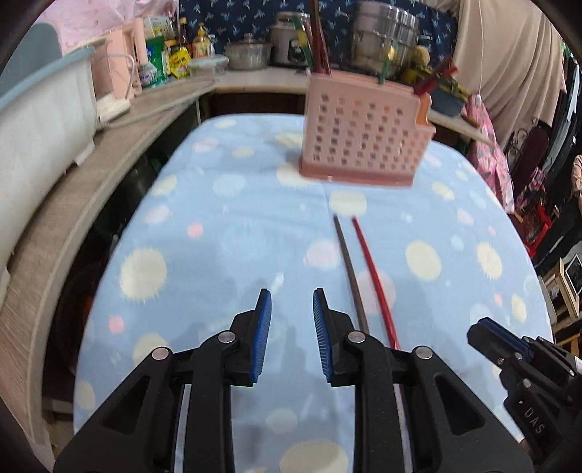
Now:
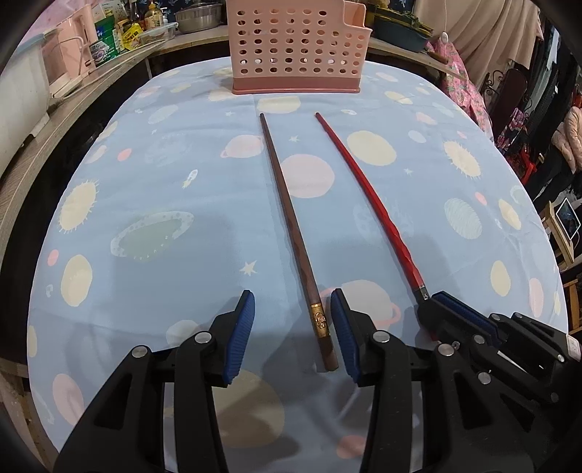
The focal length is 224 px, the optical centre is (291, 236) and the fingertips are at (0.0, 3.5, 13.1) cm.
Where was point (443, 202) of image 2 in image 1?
[469, 307]
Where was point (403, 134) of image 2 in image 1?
[447, 240]
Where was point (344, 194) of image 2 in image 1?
[402, 310]
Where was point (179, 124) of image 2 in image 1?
[253, 208]
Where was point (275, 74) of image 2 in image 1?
[345, 165]
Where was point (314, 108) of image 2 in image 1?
[378, 213]
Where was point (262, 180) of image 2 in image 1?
[341, 292]
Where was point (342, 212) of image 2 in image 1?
[400, 326]
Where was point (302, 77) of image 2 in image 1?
[368, 171]
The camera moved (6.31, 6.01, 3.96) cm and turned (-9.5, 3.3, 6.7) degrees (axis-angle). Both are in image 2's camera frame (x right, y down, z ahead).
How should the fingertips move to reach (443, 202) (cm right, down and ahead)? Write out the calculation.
Match in image 1: (469, 307)
Lens distortion: too large to triangulate
Depth ≈ 17.3 cm
Right of the camera ≈ 14.1 cm
Down from the camera ≈ -3.2 cm
From the fingertips = (right, down, depth) − fingertips = (14.1, -3.2, 17.3) − (0.0, 3.5, 13.1) = (14.1, -6.7, 4.2) cm
Between the fingers? no
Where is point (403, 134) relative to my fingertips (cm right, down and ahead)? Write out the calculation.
Match in image 1: (447, 240)
Lens distortion: too large to triangulate
Depth ≈ 22.1 cm
Right of the camera ≈ 13.2 cm
Down from the camera ≈ -12.1 cm
From the fingertips = (right, down, depth) − fingertips = (13.2, -12.1, 22.1) − (0.0, 3.5, 13.1) = (13.2, -15.6, 9.0) cm
Between the fingers? no
